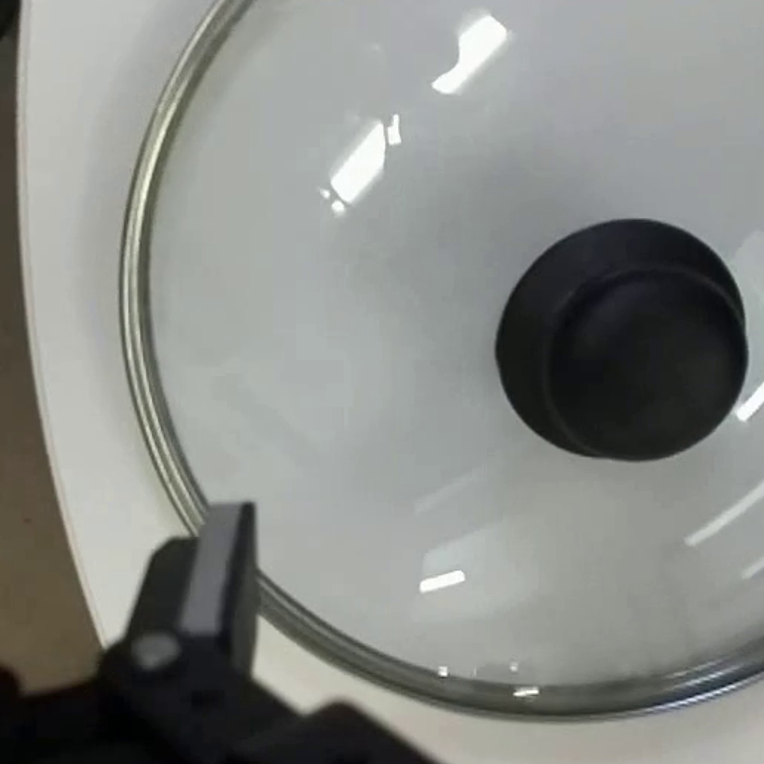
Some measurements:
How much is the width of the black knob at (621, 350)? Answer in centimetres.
5.6 centimetres
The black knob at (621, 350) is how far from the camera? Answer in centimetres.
23.3 centimetres
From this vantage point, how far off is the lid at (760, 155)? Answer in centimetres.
28.9 centimetres
